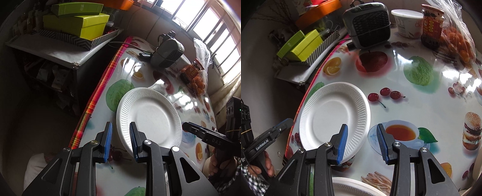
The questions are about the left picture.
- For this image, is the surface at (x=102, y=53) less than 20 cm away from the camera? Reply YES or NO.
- NO.
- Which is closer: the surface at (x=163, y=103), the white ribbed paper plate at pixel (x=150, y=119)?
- The white ribbed paper plate at pixel (x=150, y=119).
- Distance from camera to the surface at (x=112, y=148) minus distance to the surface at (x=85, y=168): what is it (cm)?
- 9.4 cm.
